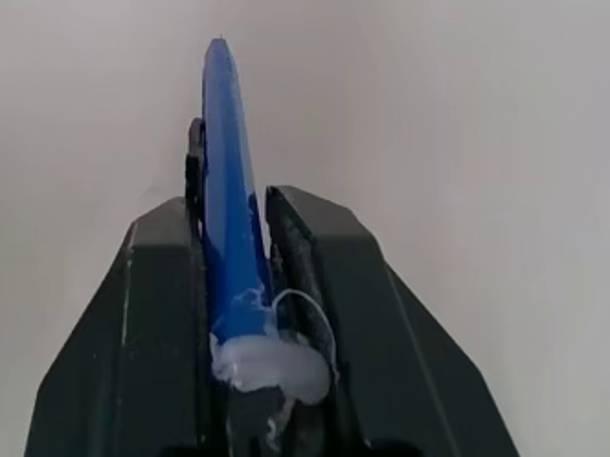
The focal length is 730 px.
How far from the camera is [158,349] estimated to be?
63mm

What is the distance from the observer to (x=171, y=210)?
84 millimetres

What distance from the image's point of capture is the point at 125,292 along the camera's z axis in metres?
0.068

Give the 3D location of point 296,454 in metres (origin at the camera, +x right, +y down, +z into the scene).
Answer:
(-0.001, 0.019, 0.062)

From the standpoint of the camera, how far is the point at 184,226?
0.079m

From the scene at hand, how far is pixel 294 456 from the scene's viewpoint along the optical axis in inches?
2.45

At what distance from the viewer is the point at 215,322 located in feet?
0.226

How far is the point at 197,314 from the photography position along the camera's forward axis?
68 mm

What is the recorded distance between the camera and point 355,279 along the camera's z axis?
2.87 inches

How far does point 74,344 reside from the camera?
6.4 cm
